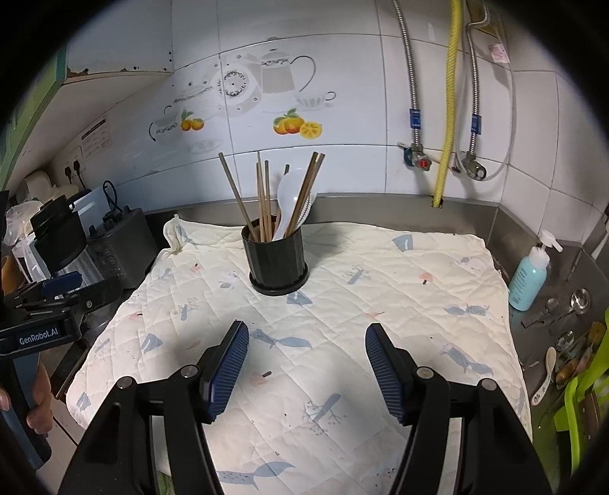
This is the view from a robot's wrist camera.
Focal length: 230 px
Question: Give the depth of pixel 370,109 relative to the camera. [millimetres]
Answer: Approximately 376mm.

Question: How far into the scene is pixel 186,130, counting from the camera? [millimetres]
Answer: 428mm or so.

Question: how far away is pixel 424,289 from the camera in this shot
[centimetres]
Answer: Approximately 38.6cm.

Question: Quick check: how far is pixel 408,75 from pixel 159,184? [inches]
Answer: About 25.2in apart.

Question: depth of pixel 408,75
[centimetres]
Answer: Roughly 29.1cm.

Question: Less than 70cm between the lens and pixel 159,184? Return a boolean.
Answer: True

